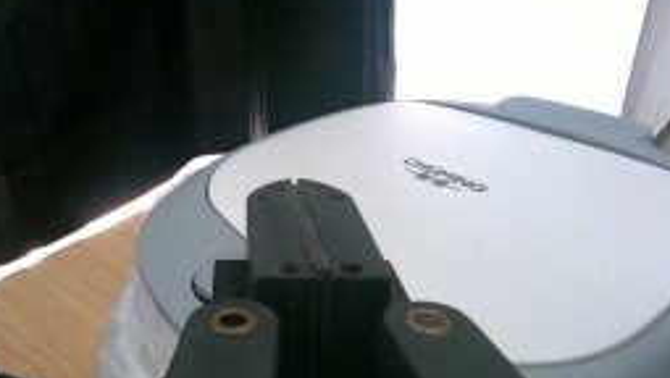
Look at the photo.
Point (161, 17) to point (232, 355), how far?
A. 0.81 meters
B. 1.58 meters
B
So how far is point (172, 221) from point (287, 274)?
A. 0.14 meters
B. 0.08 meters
A
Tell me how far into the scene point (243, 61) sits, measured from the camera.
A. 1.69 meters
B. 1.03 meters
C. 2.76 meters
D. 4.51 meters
A
